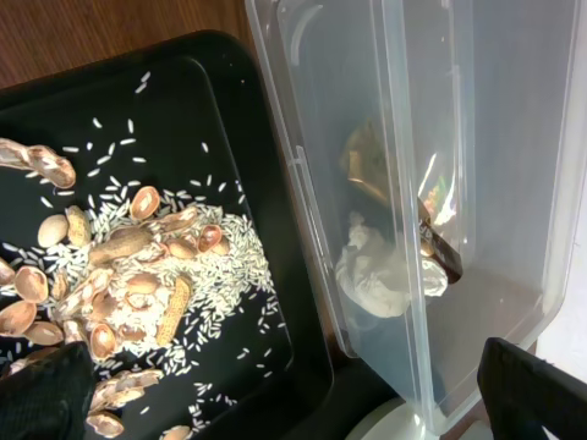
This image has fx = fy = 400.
| sensor-to-point (179, 39) distance (cm) | 20.2 |
| nearest pick (point (215, 422), point (125, 352)) | point (125, 352) |
| camera range to point (453, 34) (cm) | 31.3 |
| Distance (point (215, 422), point (125, 352)) (cm) | 10.7 |
| point (328, 56) → point (453, 34) length (cm) | 13.1 |
| range to point (203, 230) (cm) | 24.1 |
| estimated depth of point (328, 56) (cm) | 24.8 |
